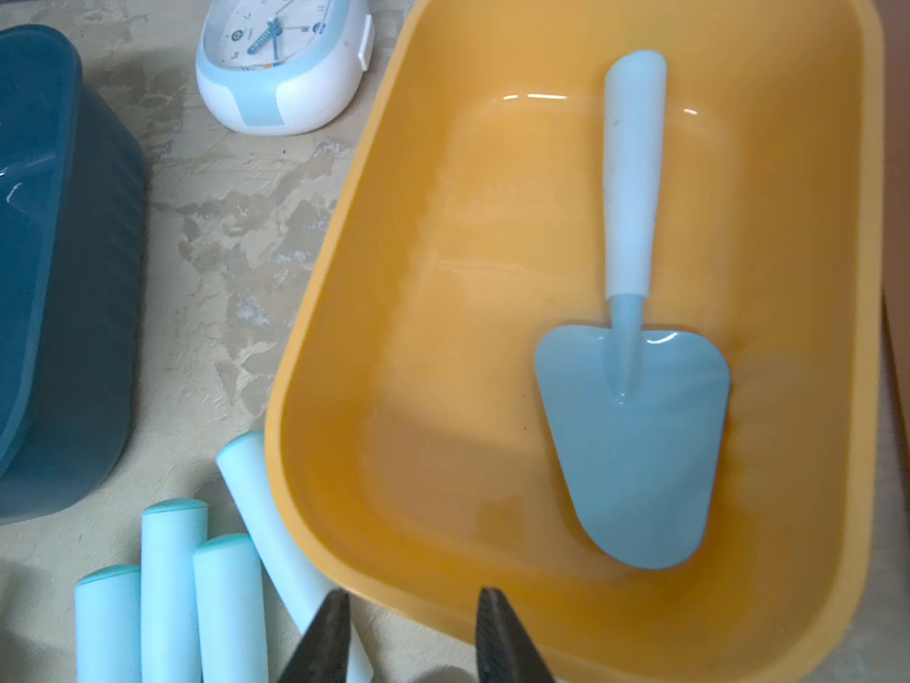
If the camera had to face the pale blue shovel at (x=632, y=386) squarely, which way would it rotate, right or left?
right

Treating the picture as a map oriented with south at the top, which is further south: the pale blue shovel or the pale blue handle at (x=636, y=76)?
the pale blue handle

If you push the pale blue shovel sideways from its left side, as seen from the camera, does it move away from the gripper or toward the gripper?
away from the gripper

